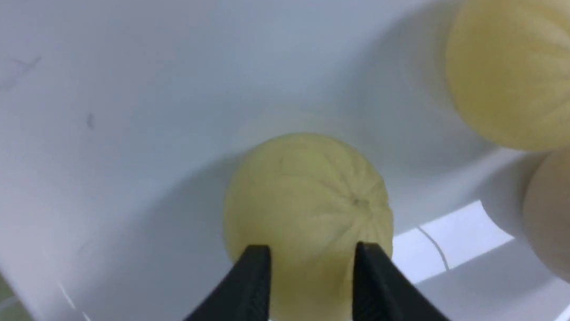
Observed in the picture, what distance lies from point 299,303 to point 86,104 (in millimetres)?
86

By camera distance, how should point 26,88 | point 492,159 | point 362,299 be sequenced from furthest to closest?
point 492,159, point 26,88, point 362,299

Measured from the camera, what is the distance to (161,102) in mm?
152

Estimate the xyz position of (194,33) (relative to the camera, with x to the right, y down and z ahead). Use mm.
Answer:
(-28, -39, 148)

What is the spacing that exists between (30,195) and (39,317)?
40mm

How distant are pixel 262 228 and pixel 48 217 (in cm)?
6.9

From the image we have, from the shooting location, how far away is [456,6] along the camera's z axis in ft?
0.509

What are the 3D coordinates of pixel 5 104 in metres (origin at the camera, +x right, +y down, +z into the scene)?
(-0.078, -0.016, 0.135)

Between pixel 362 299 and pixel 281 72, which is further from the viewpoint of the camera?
pixel 281 72

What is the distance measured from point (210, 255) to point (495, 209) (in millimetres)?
106

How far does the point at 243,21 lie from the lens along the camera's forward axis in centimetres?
14.9

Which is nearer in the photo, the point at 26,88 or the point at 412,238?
the point at 26,88

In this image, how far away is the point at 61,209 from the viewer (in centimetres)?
15.0

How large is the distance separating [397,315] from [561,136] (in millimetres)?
86

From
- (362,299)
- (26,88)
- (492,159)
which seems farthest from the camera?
(492,159)

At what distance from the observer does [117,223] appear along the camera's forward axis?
159mm

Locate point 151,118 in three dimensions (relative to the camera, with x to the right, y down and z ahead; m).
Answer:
(-0.043, -0.014, 0.153)

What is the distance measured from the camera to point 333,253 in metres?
0.126

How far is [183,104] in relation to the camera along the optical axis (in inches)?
6.05

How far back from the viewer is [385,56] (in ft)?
0.516

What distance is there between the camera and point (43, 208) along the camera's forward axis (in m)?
0.147

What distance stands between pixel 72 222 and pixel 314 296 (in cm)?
8.1
